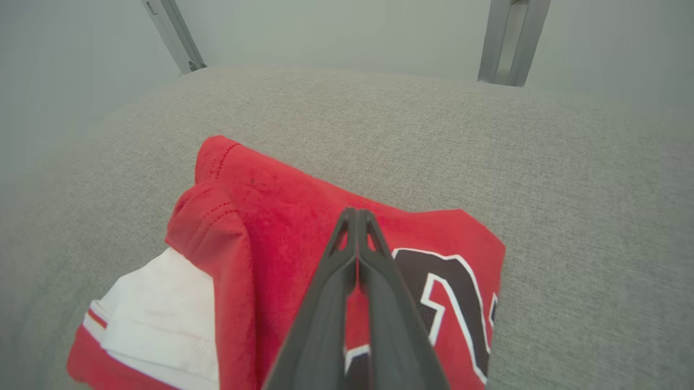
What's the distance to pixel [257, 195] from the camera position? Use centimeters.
16.2
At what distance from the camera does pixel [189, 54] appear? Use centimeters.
94.4
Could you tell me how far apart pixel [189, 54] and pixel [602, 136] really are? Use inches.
45.4
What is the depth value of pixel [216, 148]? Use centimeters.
18.6
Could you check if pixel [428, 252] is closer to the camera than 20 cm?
Yes
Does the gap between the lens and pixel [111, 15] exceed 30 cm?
Yes
